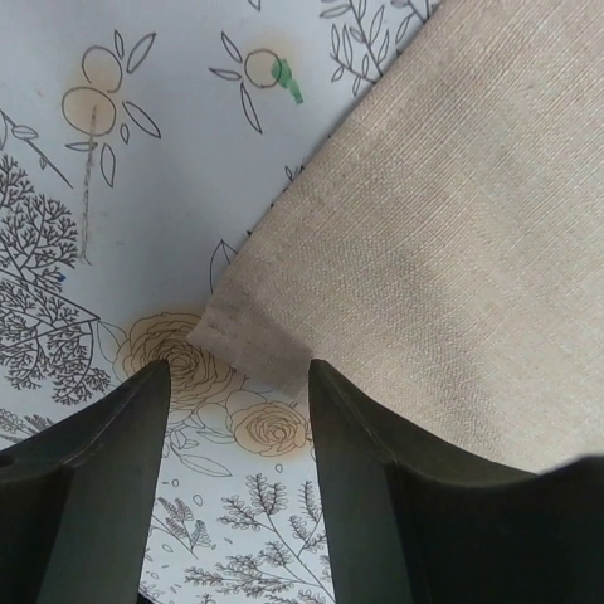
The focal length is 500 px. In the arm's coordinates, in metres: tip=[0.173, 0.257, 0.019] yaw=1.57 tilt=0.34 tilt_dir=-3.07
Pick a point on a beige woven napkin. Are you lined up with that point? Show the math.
Beige woven napkin: pixel (452, 252)
Where the gripper would land: (238, 357)
Gap right in the picture ≈ 0.058 m
Gap up in the picture ≈ 0.037 m
Picture right, in the arm's axes = (cos(yaw), sin(yaw)) = (cos(1.57), sin(1.57)) = (0.001, 1.000)
Picture up, in the arm's axes = (-sin(yaw), cos(yaw)) = (-1.000, 0.001)
Move = gap right · picture right + gap up · picture up = 0.058 · (0.001, 1.000) + 0.037 · (-1.000, 0.001) = (-0.037, 0.058) m
New position = tip + move = (0.173, 0.257) + (-0.037, 0.058) = (0.136, 0.315) m
Distance to move = √((-0.037)² + 0.058²) = 0.069 m
Lined up (within 0.02 m)? 0.069 ≥ 0.02, so no
